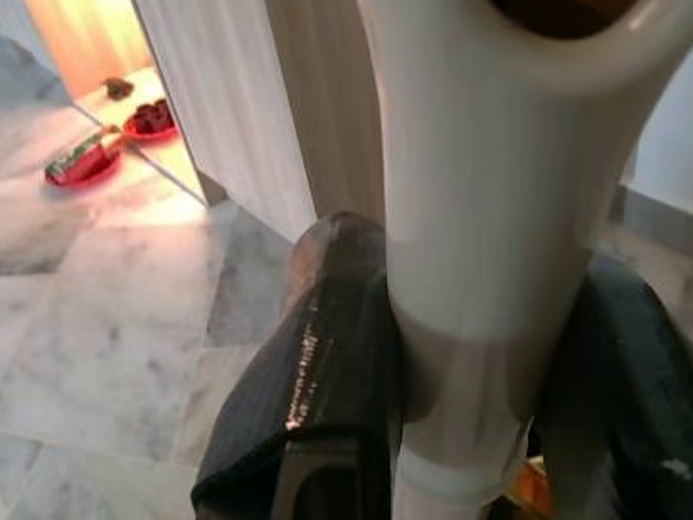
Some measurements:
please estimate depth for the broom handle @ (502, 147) The depth is 5.6 centimetres.
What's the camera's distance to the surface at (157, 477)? About 98.6 centimetres.
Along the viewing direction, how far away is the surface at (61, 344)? It's roughly 120.7 centimetres from the lens.
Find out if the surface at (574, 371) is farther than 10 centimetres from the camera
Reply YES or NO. NO
